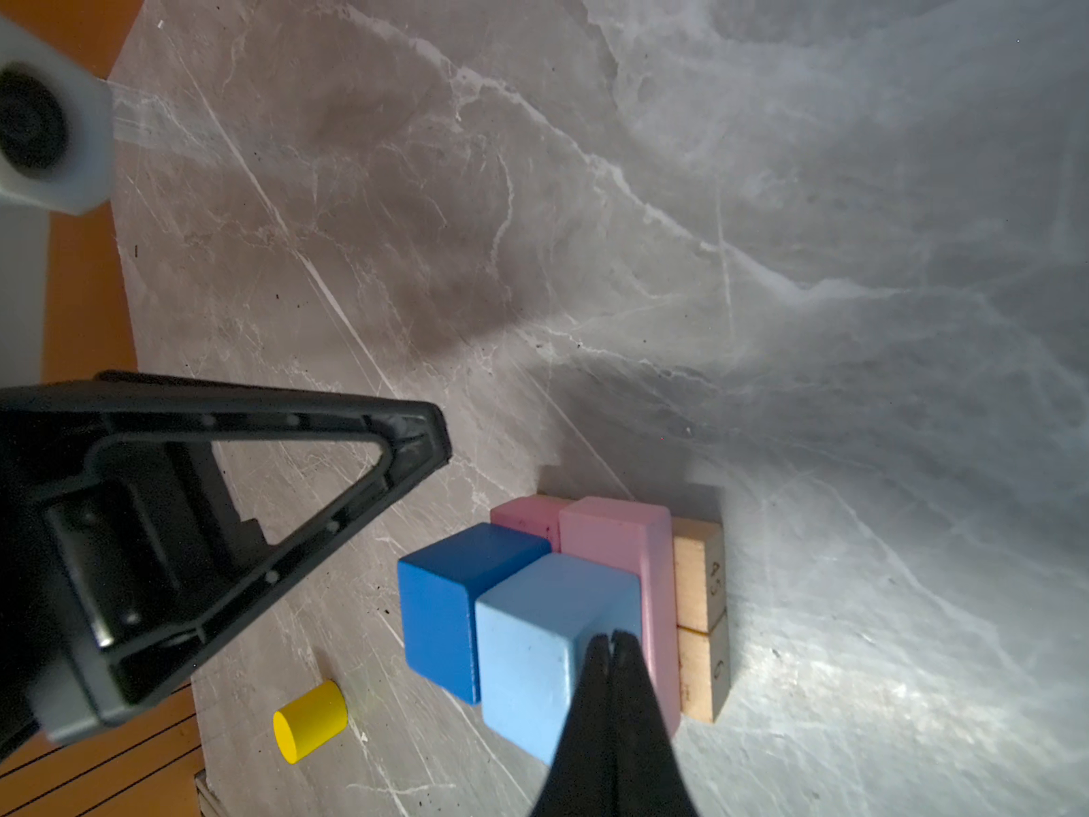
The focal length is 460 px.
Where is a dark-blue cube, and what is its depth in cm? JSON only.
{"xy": [462, 566], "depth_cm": 12.0}
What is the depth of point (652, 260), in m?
0.139
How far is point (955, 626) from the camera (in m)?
0.106
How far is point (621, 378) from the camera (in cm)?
15.0
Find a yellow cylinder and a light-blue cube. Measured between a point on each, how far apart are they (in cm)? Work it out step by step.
Yellow cylinder: pixel (307, 722), depth ≈ 27.6 cm
Light-blue cube: pixel (567, 600), depth ≈ 10.7 cm
Gap across the image ≈ 22.2 cm
Depth gap = 27.6 - 10.7 = 16.9 cm
Total distance = sqrt(gap across the image^2 + depth gap^2) = sqrt(22.2^2 + 16.9^2) = 27.9 cm
